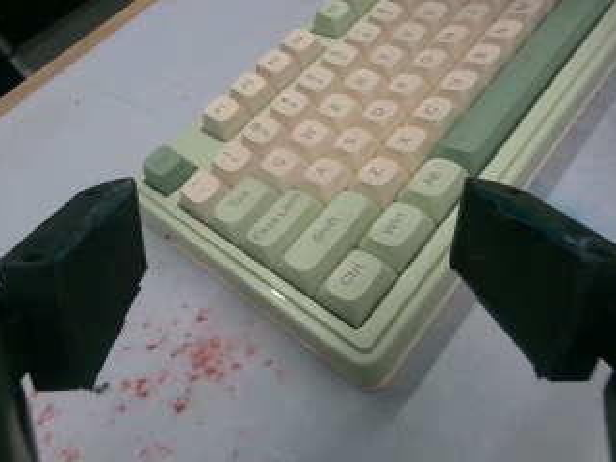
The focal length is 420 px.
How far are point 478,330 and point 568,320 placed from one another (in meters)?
0.074

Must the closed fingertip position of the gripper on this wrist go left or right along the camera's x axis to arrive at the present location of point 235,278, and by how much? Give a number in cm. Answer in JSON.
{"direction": "left", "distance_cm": 2.4}

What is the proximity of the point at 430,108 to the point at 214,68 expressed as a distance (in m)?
0.184

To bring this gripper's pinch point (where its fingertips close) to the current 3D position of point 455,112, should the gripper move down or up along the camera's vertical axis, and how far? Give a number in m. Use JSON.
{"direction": "up", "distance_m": 0.042}

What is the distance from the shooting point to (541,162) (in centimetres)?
17.0

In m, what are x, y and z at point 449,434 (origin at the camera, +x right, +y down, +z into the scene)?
(0.042, 0.061, 0.128)

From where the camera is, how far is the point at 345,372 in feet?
0.450

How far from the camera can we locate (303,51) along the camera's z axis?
20.8 cm

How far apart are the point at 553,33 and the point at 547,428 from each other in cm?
15.5

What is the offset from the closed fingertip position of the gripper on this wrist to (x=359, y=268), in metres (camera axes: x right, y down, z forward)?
(0.019, 0.017, 0.029)

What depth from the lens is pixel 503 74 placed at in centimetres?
17.6

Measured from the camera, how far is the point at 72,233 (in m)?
0.074

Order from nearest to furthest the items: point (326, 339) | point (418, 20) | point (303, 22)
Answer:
point (326, 339), point (418, 20), point (303, 22)

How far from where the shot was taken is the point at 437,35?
0.648 ft

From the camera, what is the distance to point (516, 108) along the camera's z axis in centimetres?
16.5

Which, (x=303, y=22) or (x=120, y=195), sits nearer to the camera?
(x=120, y=195)

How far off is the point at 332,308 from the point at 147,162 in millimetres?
107

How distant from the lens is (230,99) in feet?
0.642

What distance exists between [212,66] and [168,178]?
15.5cm

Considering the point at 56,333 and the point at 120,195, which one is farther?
the point at 120,195

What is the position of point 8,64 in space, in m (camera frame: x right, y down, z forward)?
(-1.016, -0.566, 1.337)

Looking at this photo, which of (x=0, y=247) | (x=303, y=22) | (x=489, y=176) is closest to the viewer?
(x=489, y=176)

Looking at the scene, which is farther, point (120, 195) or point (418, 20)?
point (418, 20)

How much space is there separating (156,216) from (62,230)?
0.106 meters

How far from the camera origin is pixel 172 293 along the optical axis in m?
0.185

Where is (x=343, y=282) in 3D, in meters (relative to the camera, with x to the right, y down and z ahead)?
(0.011, 0.016, 0.135)

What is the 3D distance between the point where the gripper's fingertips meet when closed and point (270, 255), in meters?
0.045
